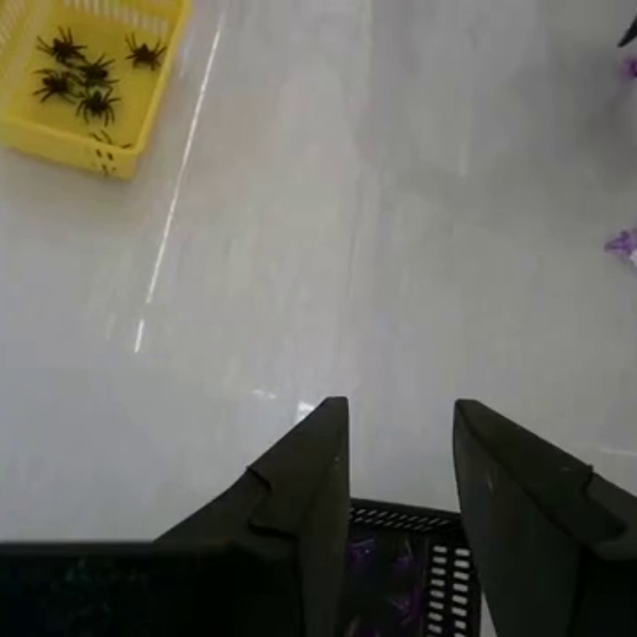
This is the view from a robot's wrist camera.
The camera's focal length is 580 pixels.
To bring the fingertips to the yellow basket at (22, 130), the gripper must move 21.2 cm left, 4.9 cm up and 26.9 cm forward.
